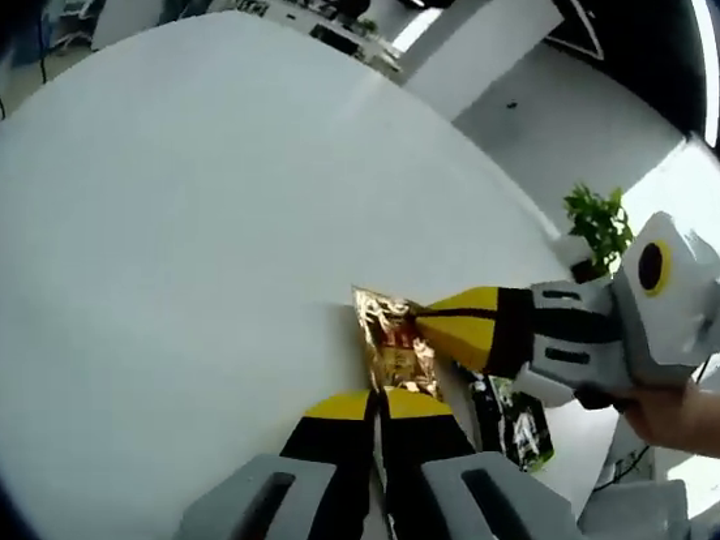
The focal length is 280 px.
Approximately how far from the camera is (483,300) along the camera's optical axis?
146mm

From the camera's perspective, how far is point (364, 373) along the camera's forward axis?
5.11 inches

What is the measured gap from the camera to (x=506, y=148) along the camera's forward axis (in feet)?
8.107

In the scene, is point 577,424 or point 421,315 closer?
point 421,315

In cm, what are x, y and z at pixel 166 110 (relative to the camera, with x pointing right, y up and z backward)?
(-14.8, 12.1, -14.4)

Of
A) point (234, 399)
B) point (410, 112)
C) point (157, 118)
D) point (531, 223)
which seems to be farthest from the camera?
point (531, 223)

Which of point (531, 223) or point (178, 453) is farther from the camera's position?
point (531, 223)

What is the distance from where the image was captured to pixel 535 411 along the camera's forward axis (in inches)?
7.41

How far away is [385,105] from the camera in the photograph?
0.483 meters

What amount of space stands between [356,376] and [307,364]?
2.6 centimetres

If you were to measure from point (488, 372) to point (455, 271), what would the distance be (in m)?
0.126

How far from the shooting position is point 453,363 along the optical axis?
16.7cm

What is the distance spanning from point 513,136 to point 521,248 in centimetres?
274.2

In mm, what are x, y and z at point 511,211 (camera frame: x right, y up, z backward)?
(386, 149, -619)

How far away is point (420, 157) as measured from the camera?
383mm

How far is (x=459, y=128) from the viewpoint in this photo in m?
2.927

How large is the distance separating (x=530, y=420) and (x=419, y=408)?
174 mm

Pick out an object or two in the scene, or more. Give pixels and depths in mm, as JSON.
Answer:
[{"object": "gold packet", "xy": [391, 348], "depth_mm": 136}]
